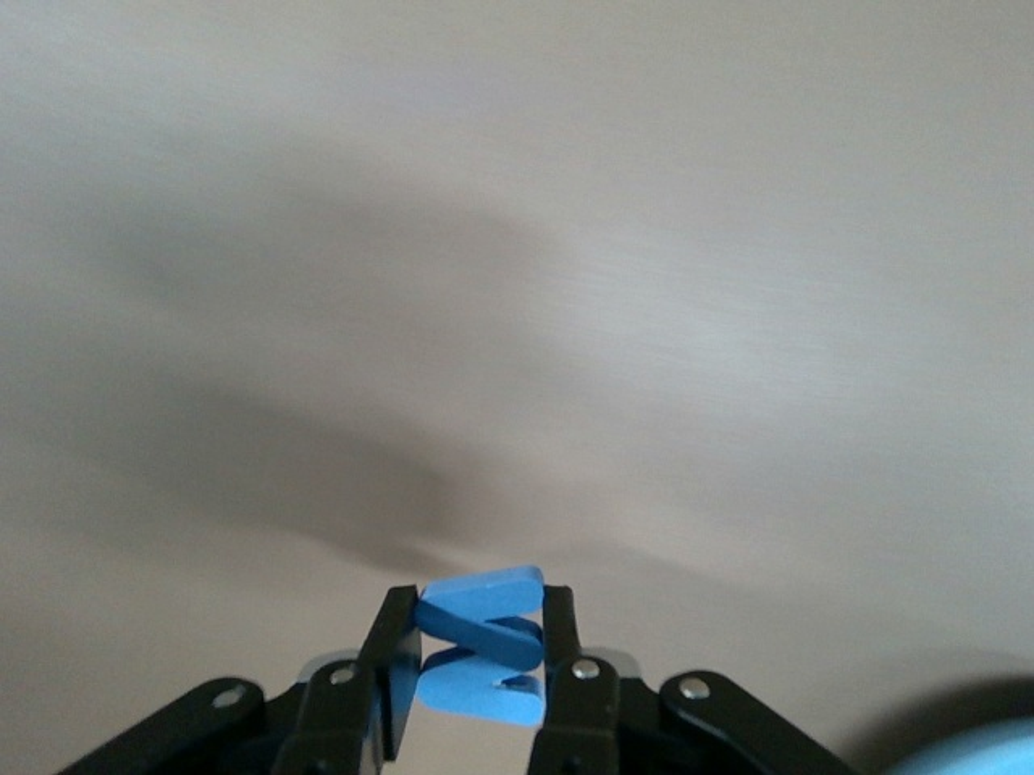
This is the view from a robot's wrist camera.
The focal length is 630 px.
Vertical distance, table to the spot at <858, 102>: 0.000 m.
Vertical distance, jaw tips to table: 0.053 m.
